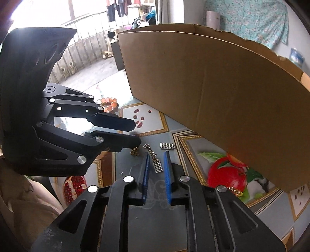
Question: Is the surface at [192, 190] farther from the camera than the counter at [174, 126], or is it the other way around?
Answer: the counter at [174, 126]

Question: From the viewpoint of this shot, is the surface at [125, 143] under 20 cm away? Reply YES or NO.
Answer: YES

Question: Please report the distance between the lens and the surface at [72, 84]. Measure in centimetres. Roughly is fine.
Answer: approx. 137 cm

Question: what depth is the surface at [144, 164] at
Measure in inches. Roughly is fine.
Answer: approx. 4 in

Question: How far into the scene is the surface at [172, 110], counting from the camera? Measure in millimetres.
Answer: approx. 146 mm

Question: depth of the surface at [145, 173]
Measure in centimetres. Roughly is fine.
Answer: approx. 8 cm

